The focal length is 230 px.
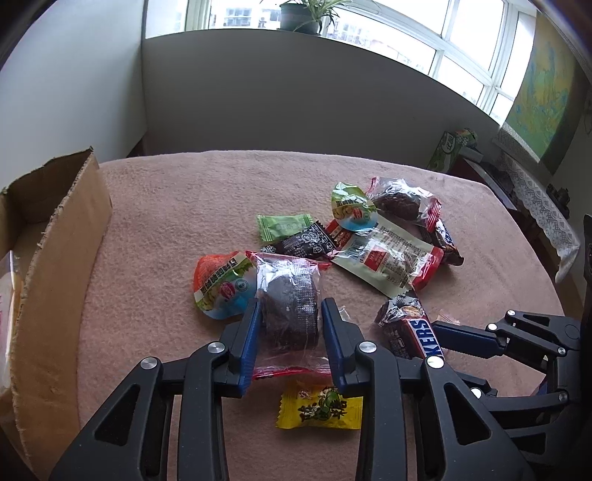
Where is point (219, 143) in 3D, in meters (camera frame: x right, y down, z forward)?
(-0.233, -0.332, 0.661)

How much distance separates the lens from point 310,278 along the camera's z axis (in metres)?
0.12

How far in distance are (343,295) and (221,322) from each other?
0.272ft

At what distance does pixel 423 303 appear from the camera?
0.16 meters

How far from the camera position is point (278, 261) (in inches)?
4.96

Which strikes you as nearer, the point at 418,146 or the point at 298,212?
the point at 298,212

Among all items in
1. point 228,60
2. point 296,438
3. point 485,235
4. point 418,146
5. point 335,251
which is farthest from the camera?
point 418,146

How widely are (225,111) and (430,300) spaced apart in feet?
2.27

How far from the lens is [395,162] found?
2.701ft

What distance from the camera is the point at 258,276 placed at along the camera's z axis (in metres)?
0.12

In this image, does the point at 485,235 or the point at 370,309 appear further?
the point at 485,235

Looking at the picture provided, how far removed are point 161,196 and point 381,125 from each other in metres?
0.77

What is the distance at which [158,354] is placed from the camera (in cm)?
10.3

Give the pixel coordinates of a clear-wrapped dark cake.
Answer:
(291, 309)

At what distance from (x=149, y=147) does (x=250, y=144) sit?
352mm

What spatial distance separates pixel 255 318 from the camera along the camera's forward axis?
0.332ft

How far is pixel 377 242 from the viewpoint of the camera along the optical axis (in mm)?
177

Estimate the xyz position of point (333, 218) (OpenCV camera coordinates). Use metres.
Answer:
(0.038, -0.025, 0.203)
